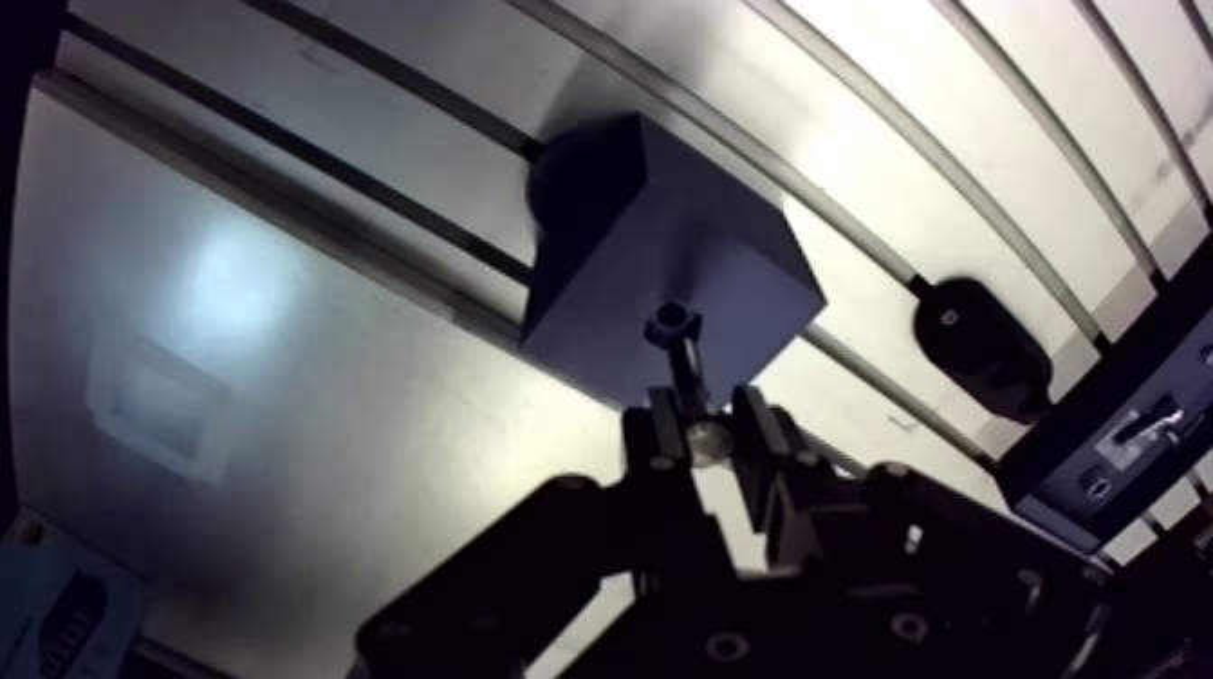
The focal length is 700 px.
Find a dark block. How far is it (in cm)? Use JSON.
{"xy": [663, 233], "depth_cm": 20.6}
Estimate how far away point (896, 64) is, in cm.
23.3
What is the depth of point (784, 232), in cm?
24.9
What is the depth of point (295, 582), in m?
0.427
